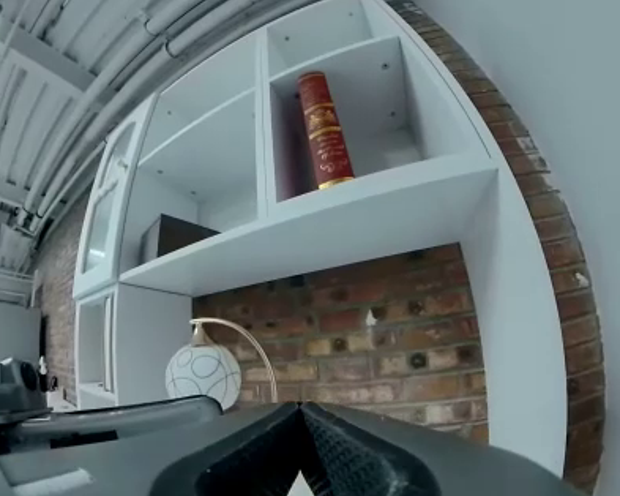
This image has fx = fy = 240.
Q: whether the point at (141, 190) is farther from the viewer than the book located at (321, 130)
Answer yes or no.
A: yes
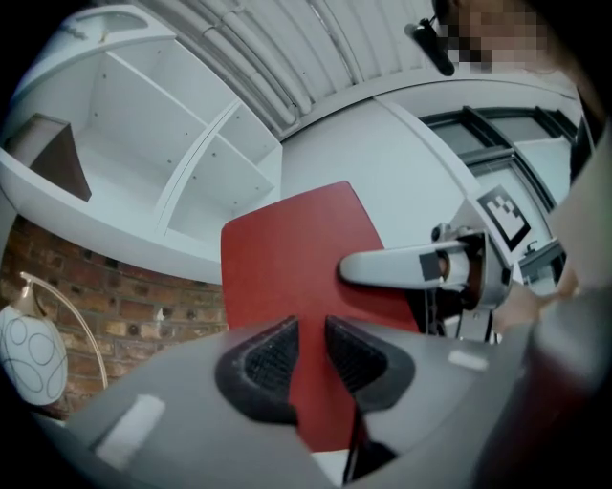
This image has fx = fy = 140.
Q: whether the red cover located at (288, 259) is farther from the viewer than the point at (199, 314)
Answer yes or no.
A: no
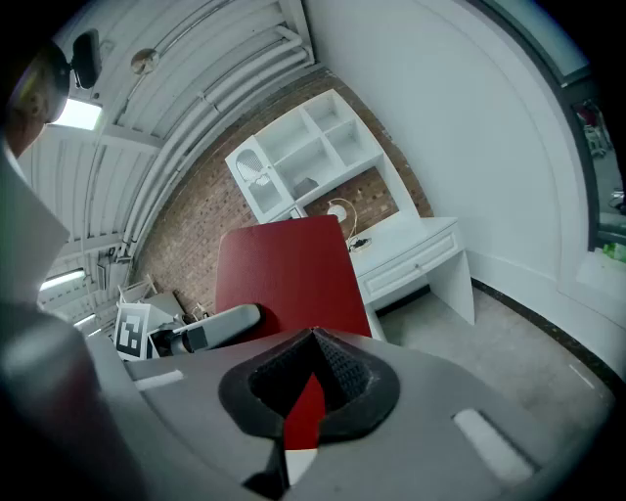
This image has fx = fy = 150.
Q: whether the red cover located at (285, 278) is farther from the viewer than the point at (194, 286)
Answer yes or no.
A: no
